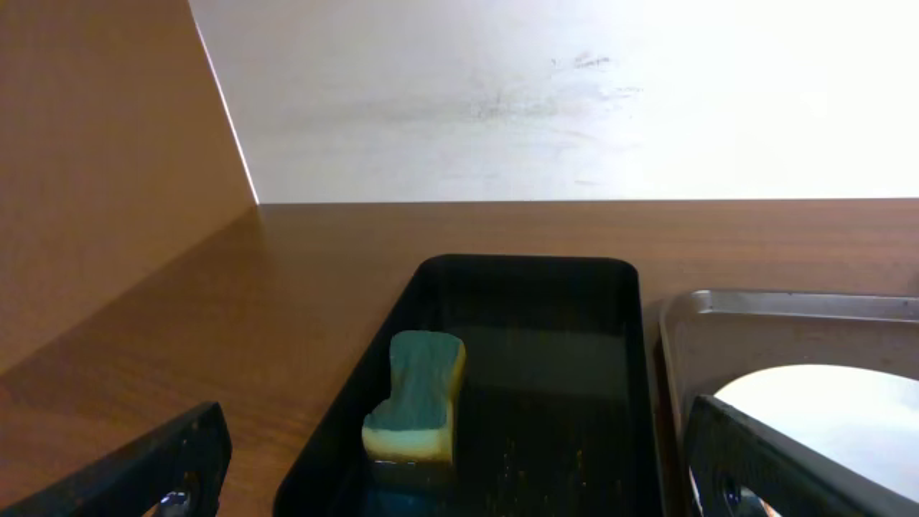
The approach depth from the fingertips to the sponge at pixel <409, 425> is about 5.3 in.
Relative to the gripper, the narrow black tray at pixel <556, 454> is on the right.
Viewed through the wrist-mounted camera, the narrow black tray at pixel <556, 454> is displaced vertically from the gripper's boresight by 6.3 in down.
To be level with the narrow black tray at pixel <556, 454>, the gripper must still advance 5.2 in.
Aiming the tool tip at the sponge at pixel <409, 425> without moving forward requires 1.2 in left and 5.5 in down.
